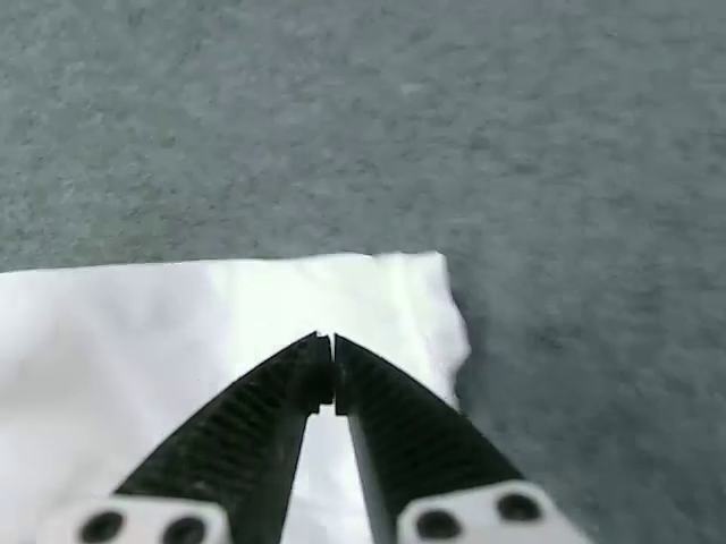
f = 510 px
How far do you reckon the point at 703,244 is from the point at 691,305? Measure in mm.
About 35 millimeters.
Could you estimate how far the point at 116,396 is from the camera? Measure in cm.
About 23.9 centimeters.
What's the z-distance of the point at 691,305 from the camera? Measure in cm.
About 25.2 centimeters.
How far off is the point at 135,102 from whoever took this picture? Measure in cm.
About 30.9 centimeters.
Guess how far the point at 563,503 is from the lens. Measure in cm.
About 22.6 centimeters.
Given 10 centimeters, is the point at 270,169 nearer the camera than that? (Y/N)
N.
